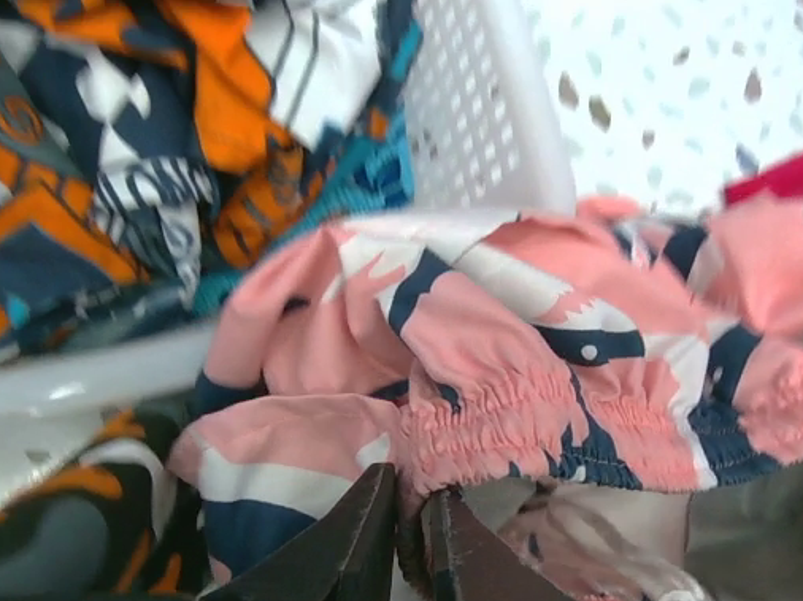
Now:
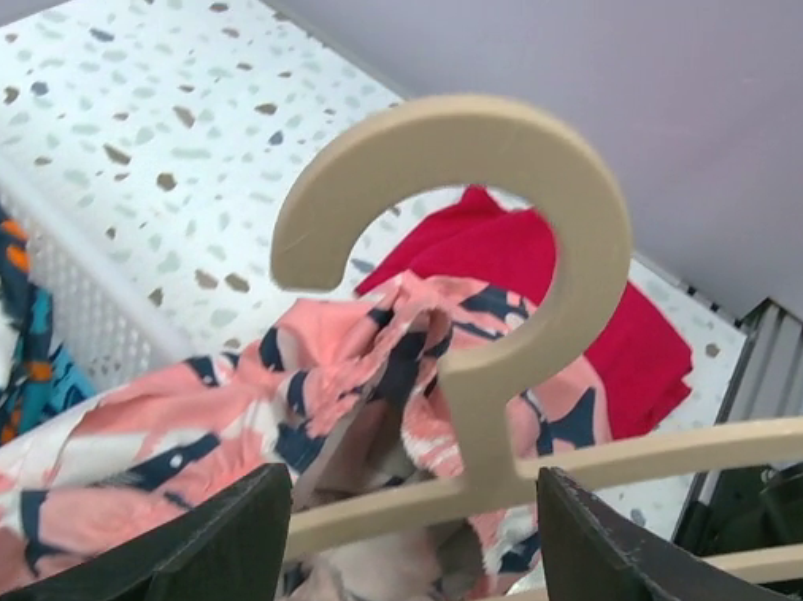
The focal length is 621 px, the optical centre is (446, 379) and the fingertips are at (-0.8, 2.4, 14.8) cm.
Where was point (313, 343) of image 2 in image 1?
[752, 281]
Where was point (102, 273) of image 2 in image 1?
[512, 35]
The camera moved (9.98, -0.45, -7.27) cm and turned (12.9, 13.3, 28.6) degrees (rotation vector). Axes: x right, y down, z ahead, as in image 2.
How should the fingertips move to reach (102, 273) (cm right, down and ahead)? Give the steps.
Match in image 1: (512, 35)
Lens distortion: small
Corrected for the turn = (512, 35) rotated by (-12.9, -13.3, -28.6) degrees = (243, 232)
Parallax in x = 243 - 102 = 141 px
Pixels from centre = 243 - 446 = -203 px
Depth = (focal length × move right - pixels from centre × move ahead) / parallax = (621 × 9.98 - (-203) × (-7.27)) / 141 = (6197.58 - 1475.81) / 141 = 4721.77 / 141 = 33.5 cm
Right of the camera ≈ -18.8 cm
Down from the camera ≈ -5.8 cm
From the fingertips = (right, down, depth) - fingertips = (-18.8, -5.8, 33.5) - (-0.8, 2.4, 14.8) = (-18.0, -8.2, 18.7) cm
Is that point where the fingertips would close? no
